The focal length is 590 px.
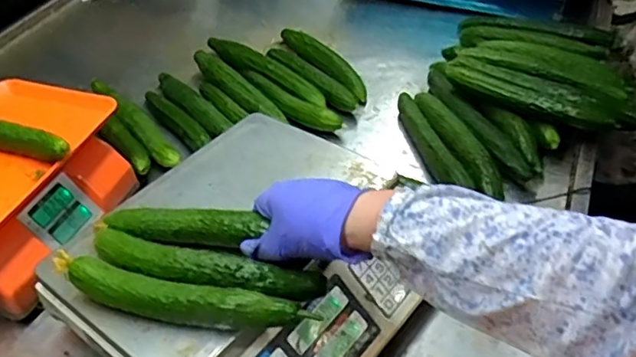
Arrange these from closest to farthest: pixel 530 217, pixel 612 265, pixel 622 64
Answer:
1. pixel 612 265
2. pixel 530 217
3. pixel 622 64

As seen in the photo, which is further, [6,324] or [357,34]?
[357,34]

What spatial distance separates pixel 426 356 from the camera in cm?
61.1

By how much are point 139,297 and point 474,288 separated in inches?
11.09

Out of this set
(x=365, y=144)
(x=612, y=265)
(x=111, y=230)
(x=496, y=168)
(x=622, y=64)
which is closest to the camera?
(x=612, y=265)

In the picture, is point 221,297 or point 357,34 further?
point 357,34

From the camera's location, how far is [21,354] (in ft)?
2.098

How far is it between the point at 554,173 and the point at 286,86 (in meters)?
0.423

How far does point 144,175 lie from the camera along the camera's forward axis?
0.809m

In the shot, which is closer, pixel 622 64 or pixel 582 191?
pixel 582 191

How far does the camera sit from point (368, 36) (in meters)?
1.104

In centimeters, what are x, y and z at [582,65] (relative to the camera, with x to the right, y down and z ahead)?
(38.5, -16.4, 85.8)

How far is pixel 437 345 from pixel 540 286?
10.23 inches

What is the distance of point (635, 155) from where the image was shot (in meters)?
1.184

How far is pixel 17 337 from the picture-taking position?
0.658m

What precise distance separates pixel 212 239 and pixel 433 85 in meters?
0.507

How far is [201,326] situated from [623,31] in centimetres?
91.1

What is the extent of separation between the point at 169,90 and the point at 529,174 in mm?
568

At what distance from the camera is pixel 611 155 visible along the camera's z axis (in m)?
1.208

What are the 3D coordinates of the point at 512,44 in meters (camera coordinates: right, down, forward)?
(0.304, -0.210, 0.923)

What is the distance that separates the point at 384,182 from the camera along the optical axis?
64.0cm

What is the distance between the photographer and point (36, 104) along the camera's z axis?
782 millimetres

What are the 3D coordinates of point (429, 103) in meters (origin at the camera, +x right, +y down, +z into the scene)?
(0.168, -0.114, 0.888)
